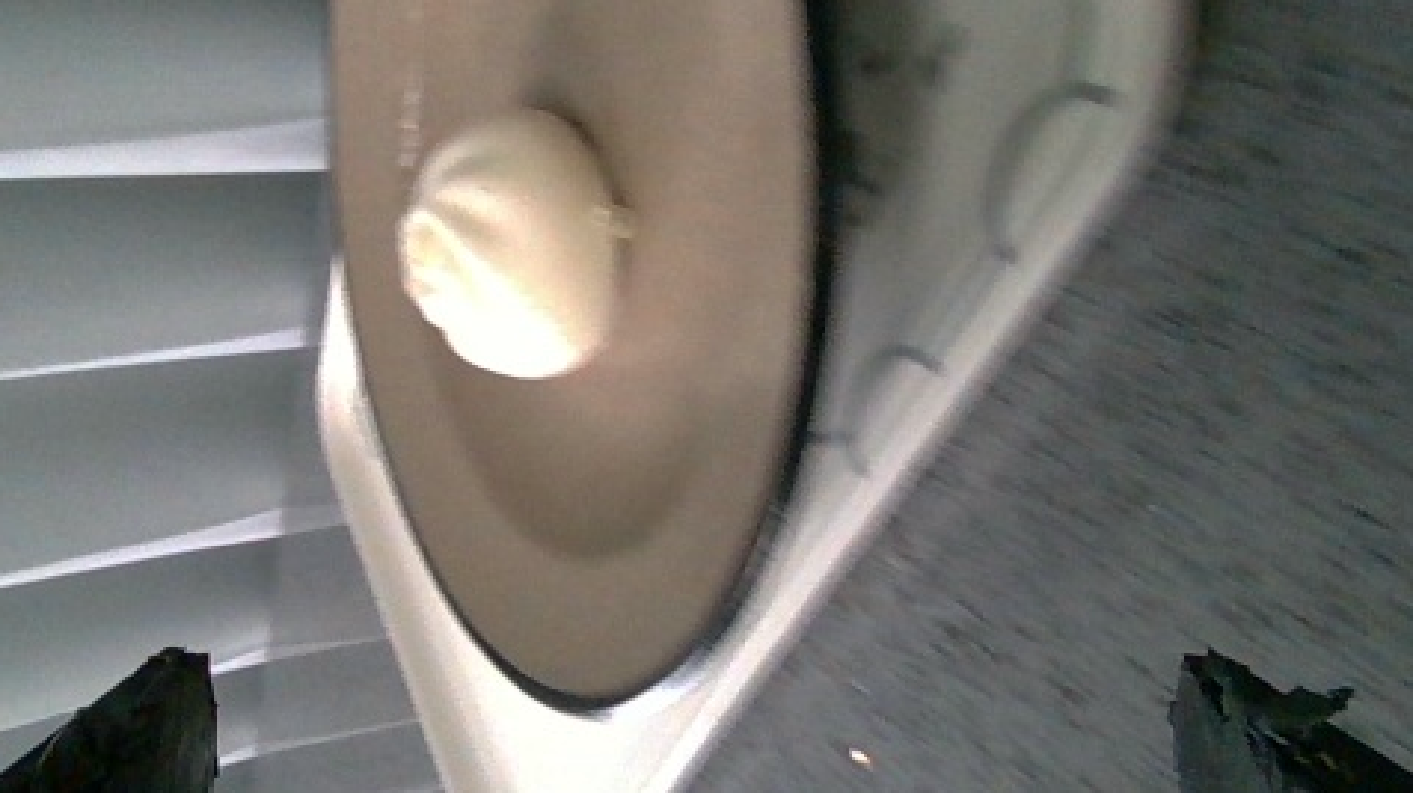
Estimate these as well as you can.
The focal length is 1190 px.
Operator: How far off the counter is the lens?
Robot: 14.5 cm.
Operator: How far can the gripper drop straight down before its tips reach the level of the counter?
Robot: 9.4 cm.
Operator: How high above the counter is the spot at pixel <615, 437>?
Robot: 1.9 cm.
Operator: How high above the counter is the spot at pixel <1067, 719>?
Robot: 0.0 cm.
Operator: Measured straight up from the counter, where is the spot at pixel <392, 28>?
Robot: 2.9 cm.
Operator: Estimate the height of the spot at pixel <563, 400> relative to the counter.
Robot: 2.0 cm.
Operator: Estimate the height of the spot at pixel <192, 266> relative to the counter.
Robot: 2.8 cm.
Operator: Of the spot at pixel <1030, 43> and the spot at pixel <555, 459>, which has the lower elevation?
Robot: The spot at pixel <1030, 43>.
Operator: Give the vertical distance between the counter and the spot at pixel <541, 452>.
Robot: 2.4 cm.
